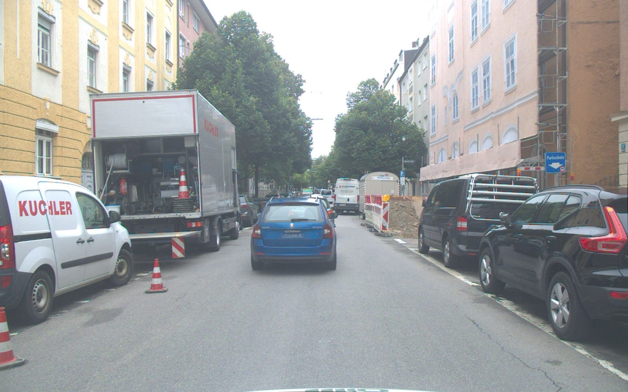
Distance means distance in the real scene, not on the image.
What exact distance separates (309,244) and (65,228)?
168 inches

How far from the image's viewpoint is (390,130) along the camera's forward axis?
1827 inches

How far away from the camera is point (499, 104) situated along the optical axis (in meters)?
24.1

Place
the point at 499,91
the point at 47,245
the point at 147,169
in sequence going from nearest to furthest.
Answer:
the point at 47,245, the point at 147,169, the point at 499,91

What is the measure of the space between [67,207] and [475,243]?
300 inches

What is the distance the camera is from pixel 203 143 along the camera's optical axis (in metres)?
12.6

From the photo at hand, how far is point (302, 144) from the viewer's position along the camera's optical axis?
43600 mm

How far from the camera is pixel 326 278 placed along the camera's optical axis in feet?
31.9

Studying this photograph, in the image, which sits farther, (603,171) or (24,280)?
(603,171)

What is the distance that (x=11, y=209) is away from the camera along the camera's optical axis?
6.10 metres

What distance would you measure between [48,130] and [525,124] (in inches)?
714

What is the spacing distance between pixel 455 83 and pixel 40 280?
29.1 metres

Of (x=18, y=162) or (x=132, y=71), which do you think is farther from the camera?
(x=132, y=71)

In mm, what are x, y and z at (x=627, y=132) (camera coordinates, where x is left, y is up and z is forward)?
(-9606, 1785, 16472)

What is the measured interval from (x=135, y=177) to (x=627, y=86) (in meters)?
14.9

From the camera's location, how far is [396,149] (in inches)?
1807

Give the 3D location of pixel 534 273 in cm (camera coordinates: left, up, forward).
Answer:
(-277, -98, 679)

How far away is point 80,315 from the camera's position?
6985 millimetres

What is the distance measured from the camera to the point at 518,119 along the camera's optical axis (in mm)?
21758

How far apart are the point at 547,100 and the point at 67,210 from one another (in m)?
20.3

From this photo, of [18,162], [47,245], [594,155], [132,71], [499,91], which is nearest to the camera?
[47,245]

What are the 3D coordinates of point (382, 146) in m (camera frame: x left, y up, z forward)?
(-5.33, 3.76, 44.66)

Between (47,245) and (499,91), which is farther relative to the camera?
(499,91)
